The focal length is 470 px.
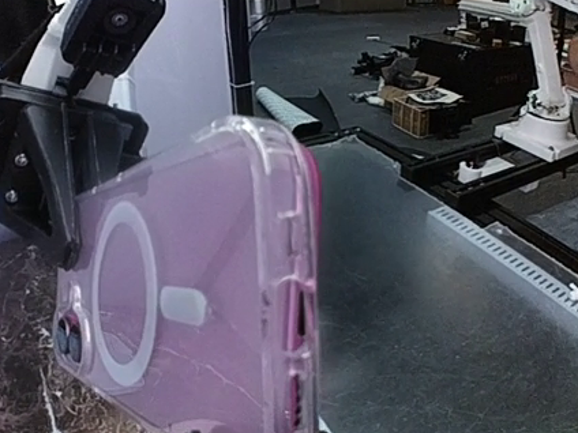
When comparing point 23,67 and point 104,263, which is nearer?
point 104,263

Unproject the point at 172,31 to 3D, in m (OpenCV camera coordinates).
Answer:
(-0.189, -0.306, 0.716)

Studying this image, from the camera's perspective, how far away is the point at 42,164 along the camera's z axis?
0.182 meters

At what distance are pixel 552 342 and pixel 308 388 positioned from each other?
49.0 centimetres

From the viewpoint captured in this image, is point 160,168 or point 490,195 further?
point 490,195

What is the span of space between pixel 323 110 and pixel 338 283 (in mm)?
2944

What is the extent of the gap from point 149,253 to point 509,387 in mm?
424

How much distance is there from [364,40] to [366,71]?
42.57 inches

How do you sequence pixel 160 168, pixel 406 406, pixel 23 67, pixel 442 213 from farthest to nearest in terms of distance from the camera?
pixel 442 213 → pixel 406 406 → pixel 23 67 → pixel 160 168

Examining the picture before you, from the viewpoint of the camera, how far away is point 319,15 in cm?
580.5

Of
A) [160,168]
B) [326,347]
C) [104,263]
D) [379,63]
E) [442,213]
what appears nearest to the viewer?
[160,168]

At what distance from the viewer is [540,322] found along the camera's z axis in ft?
1.608

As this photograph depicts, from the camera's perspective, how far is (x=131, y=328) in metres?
0.133

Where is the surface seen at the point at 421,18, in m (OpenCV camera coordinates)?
(1.671, -2.402, 5.251)

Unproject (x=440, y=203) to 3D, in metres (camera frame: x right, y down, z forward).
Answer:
(0.246, -0.020, 0.732)

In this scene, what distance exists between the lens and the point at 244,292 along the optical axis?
91mm

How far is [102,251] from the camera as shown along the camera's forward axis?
0.154m

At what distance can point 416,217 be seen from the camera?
0.700m

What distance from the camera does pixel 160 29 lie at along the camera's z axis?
705 millimetres

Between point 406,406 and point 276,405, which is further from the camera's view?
point 406,406

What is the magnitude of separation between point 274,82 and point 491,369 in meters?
3.778

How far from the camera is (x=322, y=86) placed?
3886mm

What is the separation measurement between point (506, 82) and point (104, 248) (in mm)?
3879
